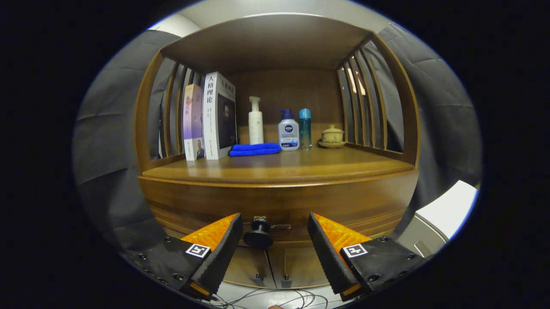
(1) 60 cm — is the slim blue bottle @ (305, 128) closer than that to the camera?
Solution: Yes
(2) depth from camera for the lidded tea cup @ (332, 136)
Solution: 40.0 cm
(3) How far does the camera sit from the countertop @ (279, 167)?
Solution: 23.0 cm
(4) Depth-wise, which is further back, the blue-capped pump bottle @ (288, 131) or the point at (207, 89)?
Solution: The blue-capped pump bottle @ (288, 131)
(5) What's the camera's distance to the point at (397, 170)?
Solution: 17.3 cm
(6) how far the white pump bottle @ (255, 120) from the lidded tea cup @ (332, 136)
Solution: 23.7 cm
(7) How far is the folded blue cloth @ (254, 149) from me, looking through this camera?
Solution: 35.7 cm
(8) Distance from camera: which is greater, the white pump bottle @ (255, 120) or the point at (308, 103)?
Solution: The point at (308, 103)
